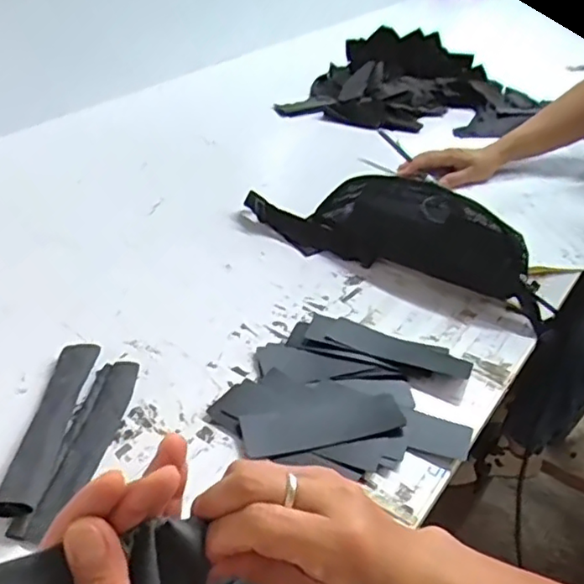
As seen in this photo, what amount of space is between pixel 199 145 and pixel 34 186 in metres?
0.285

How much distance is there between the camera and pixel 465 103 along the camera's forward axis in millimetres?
1206

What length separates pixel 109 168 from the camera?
2.996 ft

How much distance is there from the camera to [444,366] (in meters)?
0.627

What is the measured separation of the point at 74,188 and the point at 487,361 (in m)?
0.601

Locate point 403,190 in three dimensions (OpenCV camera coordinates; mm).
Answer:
(139, -127, 772)

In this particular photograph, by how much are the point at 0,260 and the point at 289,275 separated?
352 millimetres

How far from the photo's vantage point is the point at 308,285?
745 mm

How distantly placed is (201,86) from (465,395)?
103.0cm

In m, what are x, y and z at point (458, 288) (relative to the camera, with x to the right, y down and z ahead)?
(0.202, -0.005, 0.749)

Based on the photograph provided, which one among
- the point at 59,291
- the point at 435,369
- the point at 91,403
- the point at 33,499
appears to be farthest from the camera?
the point at 59,291

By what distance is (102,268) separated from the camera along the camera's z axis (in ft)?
2.408

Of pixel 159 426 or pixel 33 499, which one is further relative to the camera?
pixel 159 426

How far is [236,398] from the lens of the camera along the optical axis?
58.5 centimetres

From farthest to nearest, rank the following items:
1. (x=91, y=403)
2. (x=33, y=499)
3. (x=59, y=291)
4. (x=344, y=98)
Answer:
1. (x=344, y=98)
2. (x=59, y=291)
3. (x=91, y=403)
4. (x=33, y=499)

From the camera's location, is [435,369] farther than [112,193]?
No

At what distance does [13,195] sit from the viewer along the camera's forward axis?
857mm

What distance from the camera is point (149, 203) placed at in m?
0.854

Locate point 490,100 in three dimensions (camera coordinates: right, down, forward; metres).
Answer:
(0.389, -0.376, 1.212)

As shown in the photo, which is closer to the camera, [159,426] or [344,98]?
[159,426]

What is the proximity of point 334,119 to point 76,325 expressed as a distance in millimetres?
637

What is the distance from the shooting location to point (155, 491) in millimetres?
266

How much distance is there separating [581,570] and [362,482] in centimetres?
112.3
